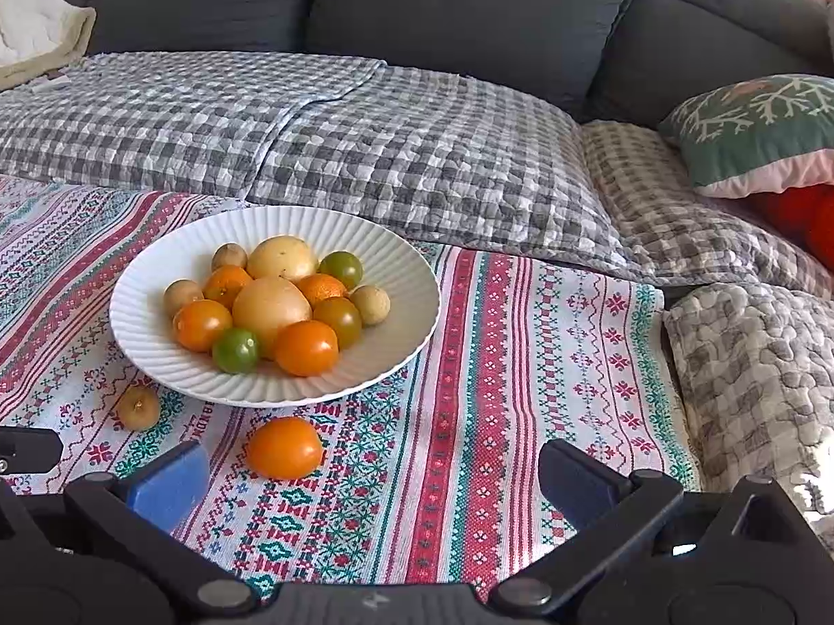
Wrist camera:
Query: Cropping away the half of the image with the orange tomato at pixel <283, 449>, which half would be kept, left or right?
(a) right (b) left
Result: a
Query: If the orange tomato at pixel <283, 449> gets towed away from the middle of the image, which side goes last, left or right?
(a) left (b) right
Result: b
